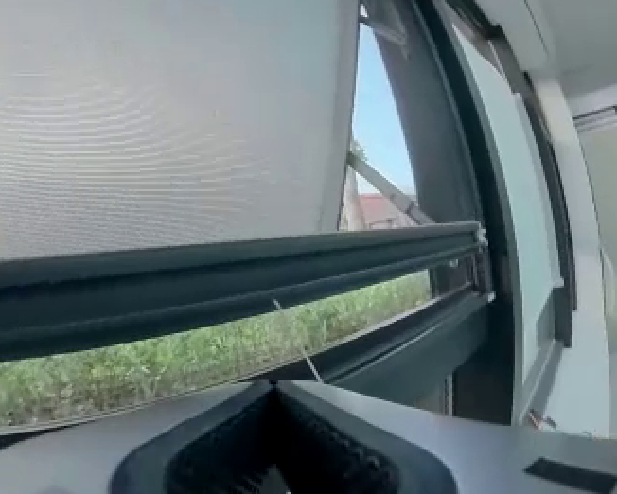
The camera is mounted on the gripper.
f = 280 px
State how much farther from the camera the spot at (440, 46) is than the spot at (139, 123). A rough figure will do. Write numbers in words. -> eight centimetres
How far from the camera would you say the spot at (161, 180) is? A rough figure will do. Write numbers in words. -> forty-one centimetres
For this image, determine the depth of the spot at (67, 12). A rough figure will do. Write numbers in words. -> twenty-four centimetres
